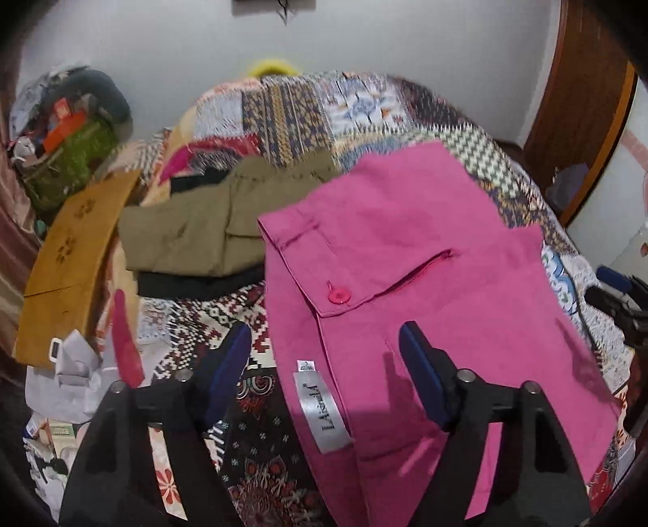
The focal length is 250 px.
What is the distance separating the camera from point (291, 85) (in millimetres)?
527

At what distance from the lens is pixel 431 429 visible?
10.6 cm

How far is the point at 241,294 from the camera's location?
27.3 cm

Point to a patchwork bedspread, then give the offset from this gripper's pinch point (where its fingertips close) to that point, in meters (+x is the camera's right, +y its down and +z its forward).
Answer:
(291, 113), offset (-0.077, -0.372, 0.363)

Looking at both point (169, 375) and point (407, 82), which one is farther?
point (407, 82)

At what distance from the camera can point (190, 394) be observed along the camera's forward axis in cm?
6.3

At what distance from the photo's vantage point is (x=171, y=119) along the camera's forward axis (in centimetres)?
105.5

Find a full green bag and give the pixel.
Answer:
(69,161)

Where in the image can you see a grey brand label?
(322,409)

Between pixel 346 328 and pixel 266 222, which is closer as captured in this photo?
pixel 346 328

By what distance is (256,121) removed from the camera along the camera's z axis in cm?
46.9

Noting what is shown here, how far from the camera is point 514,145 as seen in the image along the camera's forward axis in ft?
5.32

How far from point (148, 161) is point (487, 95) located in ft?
6.78

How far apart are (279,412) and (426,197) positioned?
24.9cm

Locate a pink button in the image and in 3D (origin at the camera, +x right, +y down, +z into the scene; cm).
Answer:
(339,294), at (1.1, 2.5, 18.5)

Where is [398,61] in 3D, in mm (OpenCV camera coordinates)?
(420, -1151, 1053)

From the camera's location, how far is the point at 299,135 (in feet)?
1.57

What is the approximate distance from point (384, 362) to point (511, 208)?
0.36 meters

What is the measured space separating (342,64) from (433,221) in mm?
1312

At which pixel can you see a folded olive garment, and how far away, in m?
(191,235), 0.293 m

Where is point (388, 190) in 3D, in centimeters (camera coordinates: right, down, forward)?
(6.8, -7.7, 25.8)
